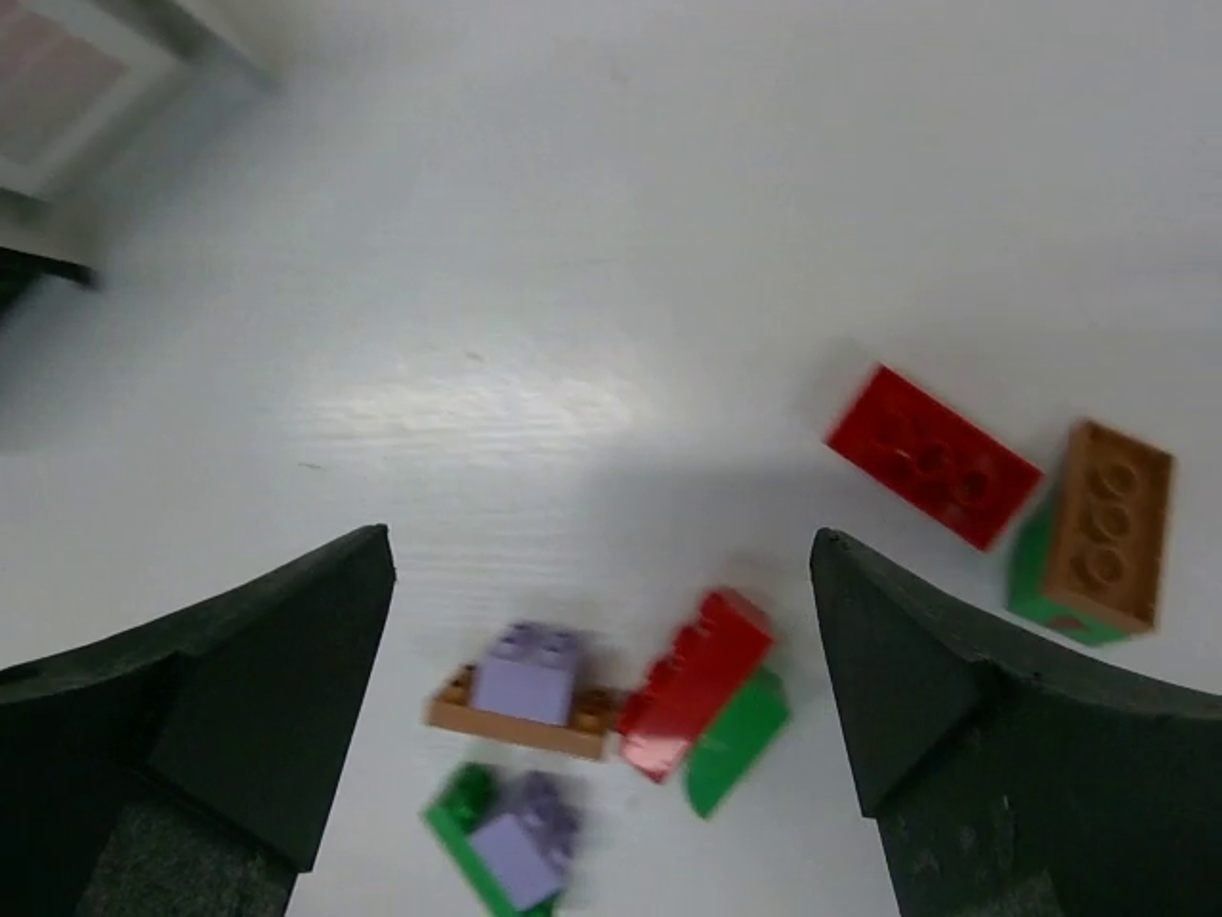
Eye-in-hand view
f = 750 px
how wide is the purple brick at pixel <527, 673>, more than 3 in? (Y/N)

N

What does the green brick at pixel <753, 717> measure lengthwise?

1.9 in

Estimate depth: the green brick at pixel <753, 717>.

9.7 in

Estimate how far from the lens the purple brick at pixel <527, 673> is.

10.0 in

